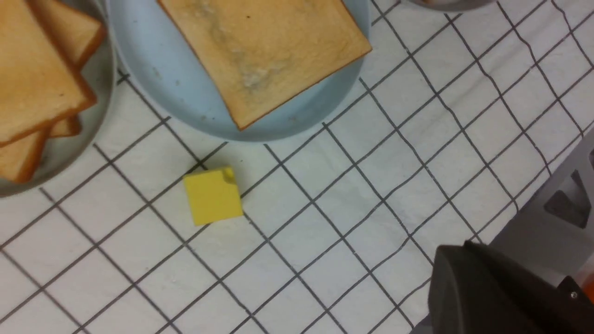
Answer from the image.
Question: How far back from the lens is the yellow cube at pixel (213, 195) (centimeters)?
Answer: ~29.4 cm

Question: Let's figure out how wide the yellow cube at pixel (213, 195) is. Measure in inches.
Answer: ~1.4 in

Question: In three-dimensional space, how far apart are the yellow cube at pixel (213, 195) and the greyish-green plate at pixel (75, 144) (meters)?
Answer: ~0.104 m

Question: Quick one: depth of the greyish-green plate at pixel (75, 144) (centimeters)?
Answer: ~29.9 cm

